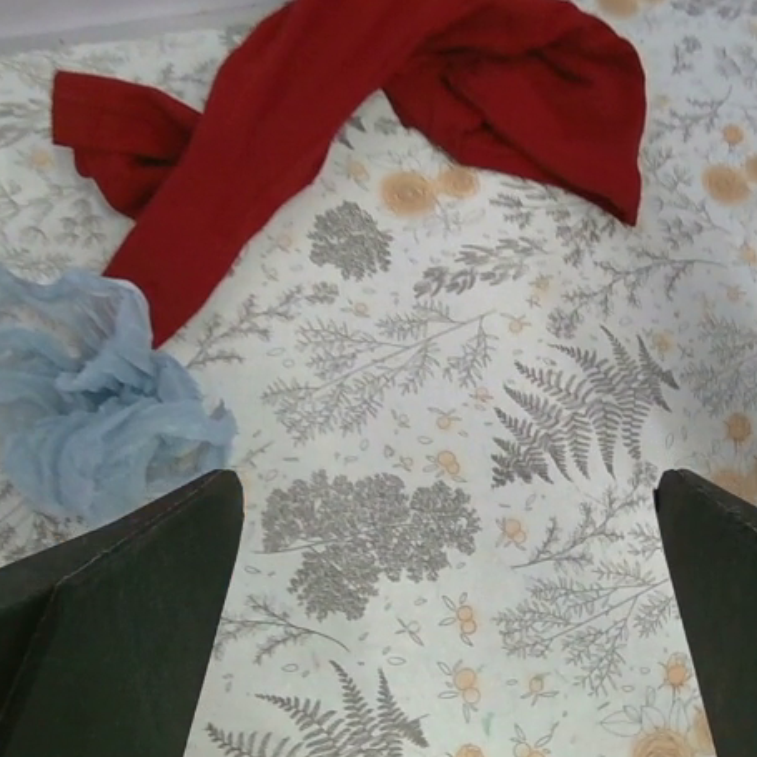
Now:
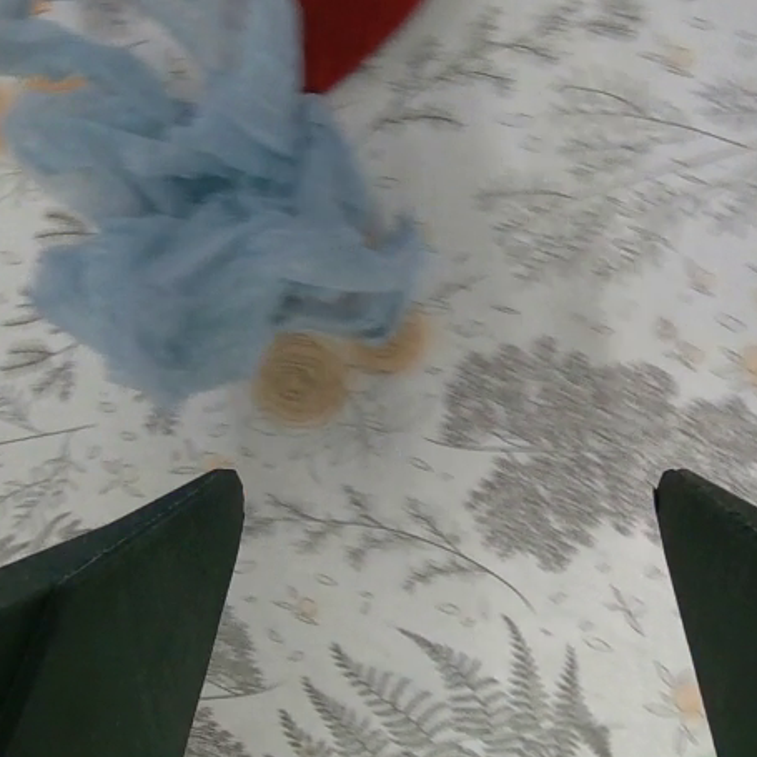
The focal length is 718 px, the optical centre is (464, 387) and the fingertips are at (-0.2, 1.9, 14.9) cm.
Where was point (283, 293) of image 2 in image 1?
[156, 448]
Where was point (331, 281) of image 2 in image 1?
[189, 434]
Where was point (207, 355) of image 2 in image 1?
[111, 483]
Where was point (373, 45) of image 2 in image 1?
[182, 322]
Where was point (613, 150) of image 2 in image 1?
[336, 359]
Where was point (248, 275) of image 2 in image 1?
[140, 431]
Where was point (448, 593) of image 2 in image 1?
[287, 656]
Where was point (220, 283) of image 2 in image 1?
[124, 436]
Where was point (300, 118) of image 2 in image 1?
[152, 357]
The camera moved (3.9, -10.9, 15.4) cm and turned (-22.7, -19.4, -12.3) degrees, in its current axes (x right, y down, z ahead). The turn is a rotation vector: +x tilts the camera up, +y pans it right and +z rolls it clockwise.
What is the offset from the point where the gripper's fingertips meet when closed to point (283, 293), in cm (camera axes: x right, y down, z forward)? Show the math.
Same point in image 1: (156, 448)
Lens distortion: small
Without the rotation = (156, 448) rotated by (22.7, 19.4, 12.3) degrees = (433, 121)
Shift in y = 121 - 293 = -172 px
Pixels from centre = 121 - 387 = -266 px
Depth = (focal length * move down - pixels from centre * move ahead) / shift = (718 * (-10.9) - (-266) * 15.4) / (-172) = (-7826.2 - (-4096.4)) / (-172) = -3729.8 / (-172) = 21.7 cm
Right of the camera = (x - centre x) * depth / focal length = (283 - 464) * 21.7 / 718 = -5.5 cm
Down from the camera = (y - centre y) * depth / focal length = (293 - 387) * 21.7 / 718 = -2.8 cm
From the fingertips = (right, down, depth) - fingertips = (-5.5, -2.8, 21.7) - (-0.2, 1.9, 14.9) = (-5.3, -4.7, 6.8) cm
Would closing now pinch that exact spot? no
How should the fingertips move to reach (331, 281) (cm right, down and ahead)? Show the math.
Same point in image 1: (189, 434)
Lens distortion: small
Without the rotation = (189, 434) rotated by (22.7, 19.4, 12.3) degrees = (464, 112)
Shift in y = 112 - 281 = -169 px
Pixels from centre = 112 - 387 = -275 px
Depth = (focal length * move down - pixels from centre * move ahead) / shift = (718 * (-10.9) - (-275) * 15.4) / (-169) = (-7826.2 - (-4235)) / (-169) = -3591.2 / (-169) = 21.2 cm
Right of the camera = (x - centre x) * depth / focal length = (331 - 464) * 21.2 / 718 = -3.9 cm
Down from the camera = (y - centre y) * depth / focal length = (281 - 387) * 21.2 / 718 = -3.1 cm
From the fingertips = (right, down, depth) - fingertips = (-3.9, -3.1, 21.2) - (-0.2, 1.9, 14.9) = (-3.7, -5.0, 6.3) cm
Would closing now pinch that exact spot? no
